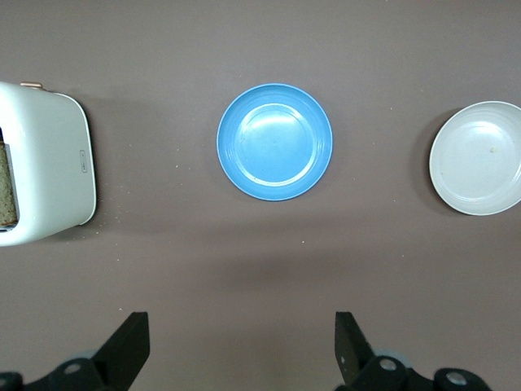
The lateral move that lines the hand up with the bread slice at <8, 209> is 33.2 centimeters to the left.
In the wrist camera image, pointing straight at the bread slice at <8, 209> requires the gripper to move up.
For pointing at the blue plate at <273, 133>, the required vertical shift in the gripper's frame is up.
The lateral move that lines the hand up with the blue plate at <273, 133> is 2.9 centimeters to the right.
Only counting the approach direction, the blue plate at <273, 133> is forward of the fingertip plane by 40.6 centimeters.
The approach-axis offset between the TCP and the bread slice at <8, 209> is 25.8 centimeters.
